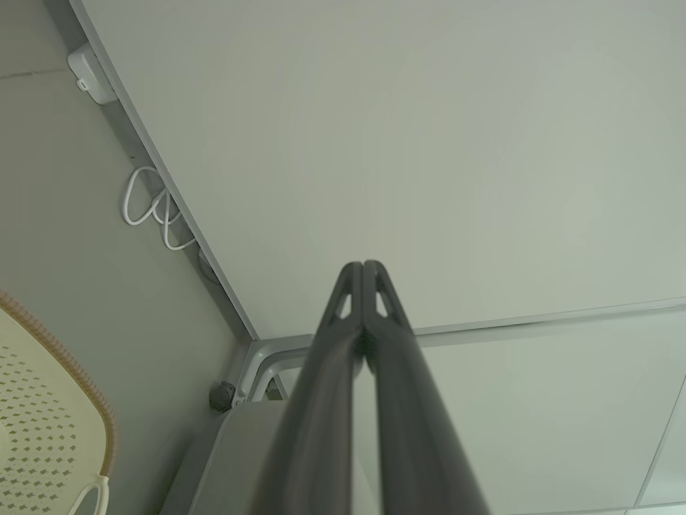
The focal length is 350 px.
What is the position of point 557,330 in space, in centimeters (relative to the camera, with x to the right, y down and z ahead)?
(55.4, 19.1, 85.5)

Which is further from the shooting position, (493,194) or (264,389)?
(264,389)

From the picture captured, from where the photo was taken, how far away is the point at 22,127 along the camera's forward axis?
0.533 m

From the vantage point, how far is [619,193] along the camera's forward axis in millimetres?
644

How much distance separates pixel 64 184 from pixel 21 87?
0.501 feet

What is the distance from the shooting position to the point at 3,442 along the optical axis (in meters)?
0.439

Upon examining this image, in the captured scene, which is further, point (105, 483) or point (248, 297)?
point (248, 297)

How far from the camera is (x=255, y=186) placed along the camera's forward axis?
722 mm

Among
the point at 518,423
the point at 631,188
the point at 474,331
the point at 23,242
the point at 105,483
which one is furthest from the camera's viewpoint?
the point at 518,423

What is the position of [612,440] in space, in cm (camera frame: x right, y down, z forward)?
(91.5, 62.6, 109.5)

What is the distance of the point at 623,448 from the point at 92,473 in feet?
4.942

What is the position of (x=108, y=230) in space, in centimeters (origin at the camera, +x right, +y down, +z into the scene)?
(-42.9, -5.0, 66.7)

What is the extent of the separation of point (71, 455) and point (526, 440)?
124.9 centimetres

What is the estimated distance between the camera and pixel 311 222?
0.758m

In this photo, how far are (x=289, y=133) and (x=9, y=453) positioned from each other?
1.974 feet

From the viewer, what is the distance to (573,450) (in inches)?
45.18

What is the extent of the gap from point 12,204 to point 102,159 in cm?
19.3

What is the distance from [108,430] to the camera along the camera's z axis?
43.3 centimetres

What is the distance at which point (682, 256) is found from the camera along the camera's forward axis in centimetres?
70.8

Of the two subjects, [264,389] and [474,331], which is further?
[264,389]

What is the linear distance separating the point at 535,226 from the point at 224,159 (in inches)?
25.72

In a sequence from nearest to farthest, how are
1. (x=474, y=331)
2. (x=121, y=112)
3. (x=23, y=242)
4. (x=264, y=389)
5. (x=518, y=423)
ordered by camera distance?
(x=23, y=242) → (x=121, y=112) → (x=474, y=331) → (x=264, y=389) → (x=518, y=423)

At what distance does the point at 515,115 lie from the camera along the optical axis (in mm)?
586
